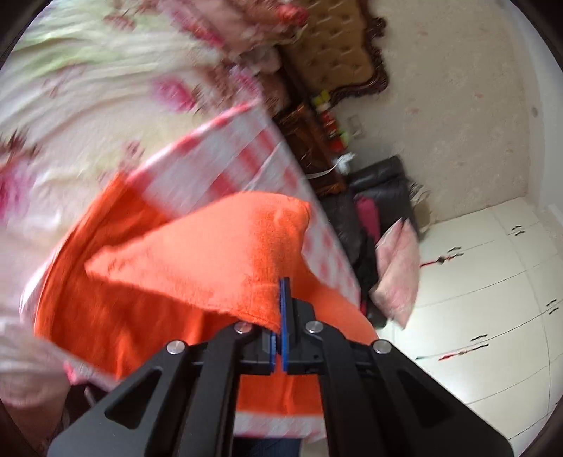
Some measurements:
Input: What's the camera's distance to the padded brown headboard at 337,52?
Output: About 36.5in
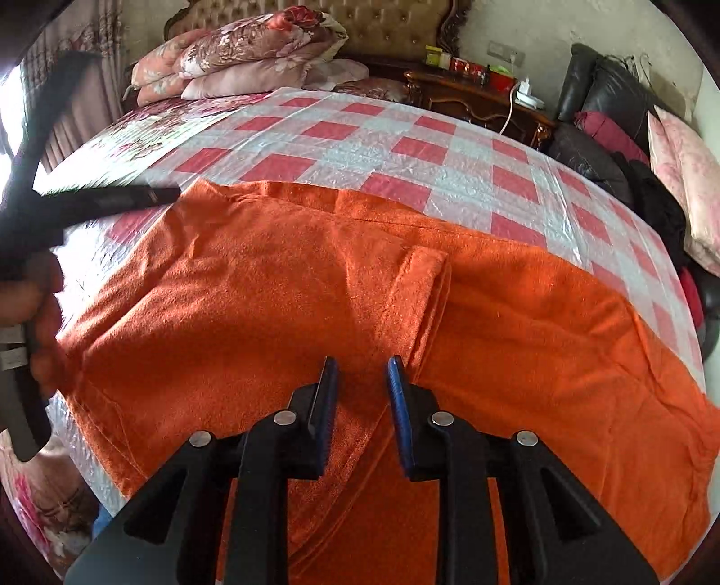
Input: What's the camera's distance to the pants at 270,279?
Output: About 5.6in
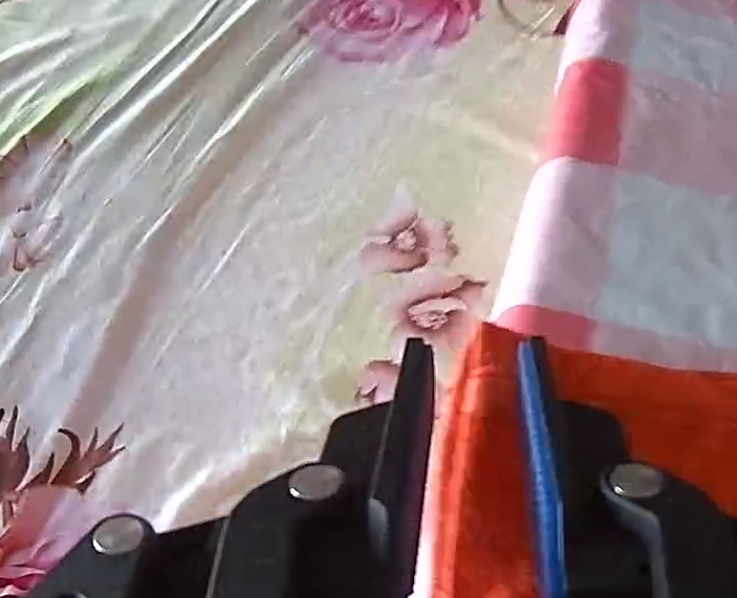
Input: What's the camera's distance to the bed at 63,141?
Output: About 14.1in
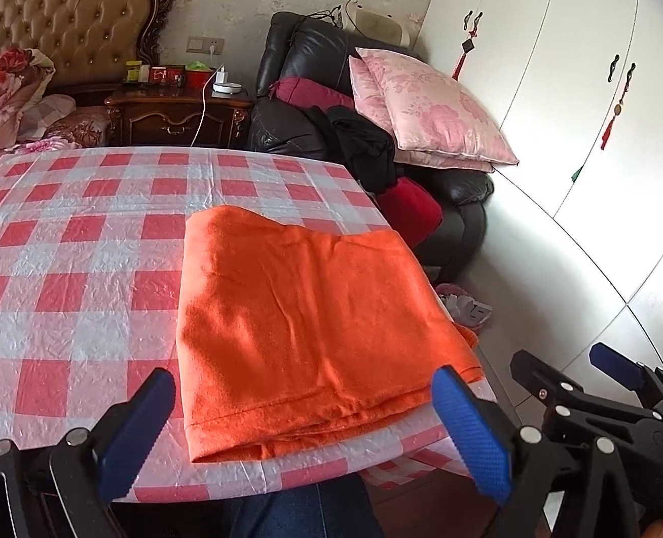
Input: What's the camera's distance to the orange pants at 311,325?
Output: About 11.6in
